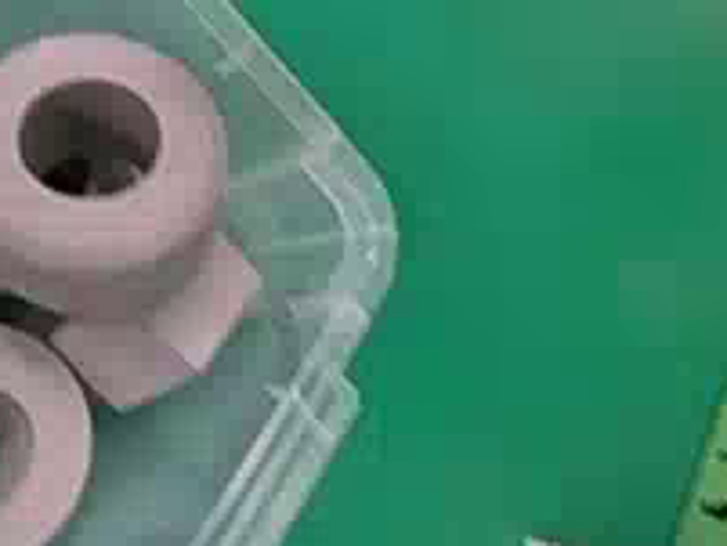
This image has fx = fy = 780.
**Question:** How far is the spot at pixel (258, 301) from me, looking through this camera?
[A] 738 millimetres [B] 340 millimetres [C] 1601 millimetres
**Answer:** [B]

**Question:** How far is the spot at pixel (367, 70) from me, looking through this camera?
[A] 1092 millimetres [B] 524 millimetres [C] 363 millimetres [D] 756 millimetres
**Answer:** [B]

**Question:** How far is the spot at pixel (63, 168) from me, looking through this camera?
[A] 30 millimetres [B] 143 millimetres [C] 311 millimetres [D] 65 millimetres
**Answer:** [C]

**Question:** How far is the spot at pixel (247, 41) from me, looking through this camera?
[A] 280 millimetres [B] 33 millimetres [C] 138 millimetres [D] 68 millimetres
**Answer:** [A]

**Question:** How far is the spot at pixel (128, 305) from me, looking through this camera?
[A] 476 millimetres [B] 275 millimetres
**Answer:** [B]

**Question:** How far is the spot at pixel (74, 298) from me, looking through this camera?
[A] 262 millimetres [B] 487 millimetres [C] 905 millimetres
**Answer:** [A]

